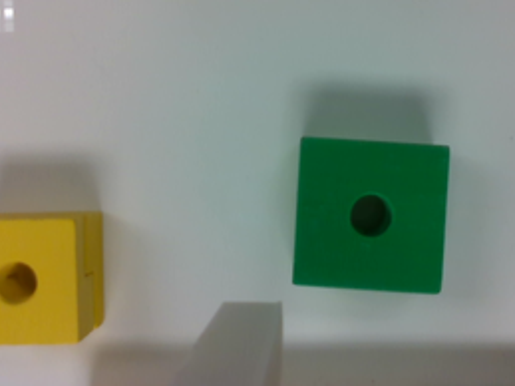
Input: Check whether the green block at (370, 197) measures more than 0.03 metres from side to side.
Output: yes
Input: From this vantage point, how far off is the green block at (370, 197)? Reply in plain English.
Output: The camera is separated from the green block at (370, 197) by 26.1 centimetres.
